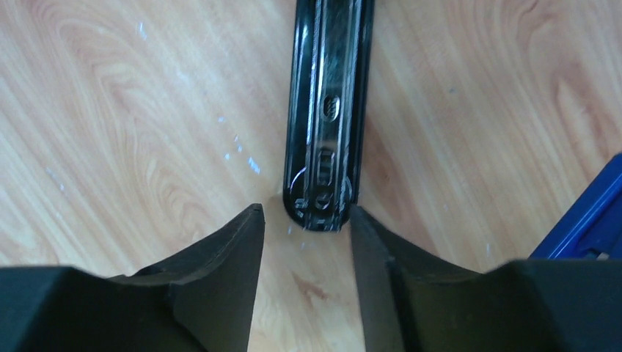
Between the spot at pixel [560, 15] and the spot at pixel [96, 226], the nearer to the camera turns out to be the spot at pixel [560, 15].
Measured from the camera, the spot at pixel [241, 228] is 11.0 cm away.
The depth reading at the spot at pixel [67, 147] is 15.5 cm.
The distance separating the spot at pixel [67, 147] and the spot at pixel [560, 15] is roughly 23.9 cm.
